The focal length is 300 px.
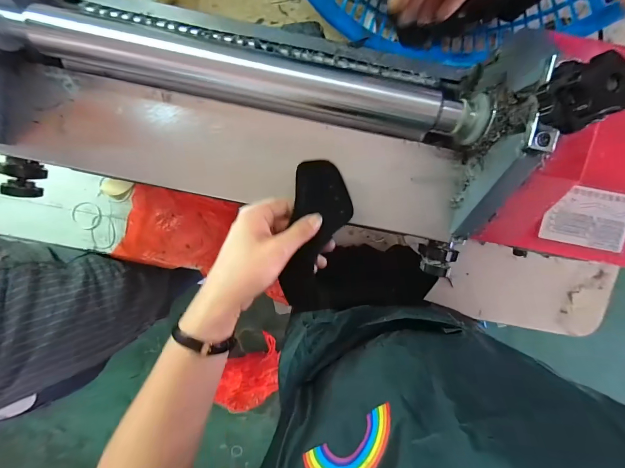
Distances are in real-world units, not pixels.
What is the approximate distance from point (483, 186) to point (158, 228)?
48.9 centimetres

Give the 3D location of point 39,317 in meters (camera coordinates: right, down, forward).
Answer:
(-0.370, 0.114, 0.408)

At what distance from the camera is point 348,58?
0.349m

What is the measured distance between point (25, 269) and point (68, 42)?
31.7 centimetres

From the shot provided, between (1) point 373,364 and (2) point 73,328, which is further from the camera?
(2) point 73,328

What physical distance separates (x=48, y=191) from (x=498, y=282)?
31.60 inches

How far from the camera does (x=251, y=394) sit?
124.7 centimetres

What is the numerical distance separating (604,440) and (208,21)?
0.496 m

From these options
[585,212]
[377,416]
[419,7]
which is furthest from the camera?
[585,212]

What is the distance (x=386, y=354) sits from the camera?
31.3 centimetres

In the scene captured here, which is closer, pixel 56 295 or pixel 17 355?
pixel 17 355

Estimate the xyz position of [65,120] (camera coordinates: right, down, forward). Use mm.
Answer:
(-264, -121, 322)

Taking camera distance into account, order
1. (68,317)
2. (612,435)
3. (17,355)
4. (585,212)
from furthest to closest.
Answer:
(68,317) → (17,355) → (585,212) → (612,435)

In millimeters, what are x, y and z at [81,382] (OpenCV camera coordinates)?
(-381, 244, 495)

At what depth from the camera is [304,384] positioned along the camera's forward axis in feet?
1.164

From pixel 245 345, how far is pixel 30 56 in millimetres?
1254

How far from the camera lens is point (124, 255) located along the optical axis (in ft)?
1.719

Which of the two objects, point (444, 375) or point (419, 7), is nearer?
point (444, 375)

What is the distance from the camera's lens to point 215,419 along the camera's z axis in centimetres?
126.5

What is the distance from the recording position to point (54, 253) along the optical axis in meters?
0.494

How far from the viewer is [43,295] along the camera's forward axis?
0.428m

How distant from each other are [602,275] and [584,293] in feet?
0.144

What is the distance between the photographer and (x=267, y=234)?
0.931 ft
